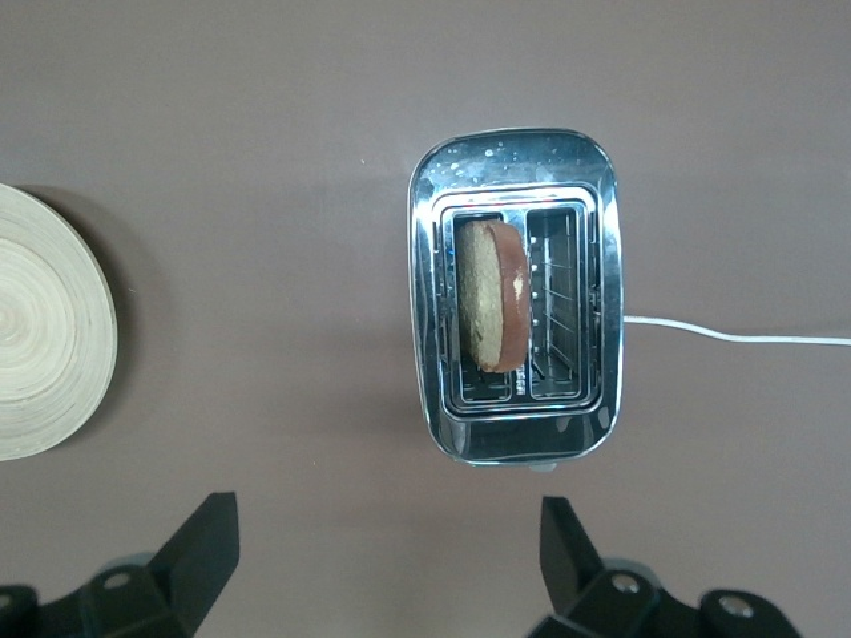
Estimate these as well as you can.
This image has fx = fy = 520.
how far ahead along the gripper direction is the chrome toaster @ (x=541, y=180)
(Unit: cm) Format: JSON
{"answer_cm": 21.3}
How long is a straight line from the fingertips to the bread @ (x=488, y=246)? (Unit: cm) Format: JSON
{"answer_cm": 21.6}
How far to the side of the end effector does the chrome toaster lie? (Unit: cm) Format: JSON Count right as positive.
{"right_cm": 9.2}
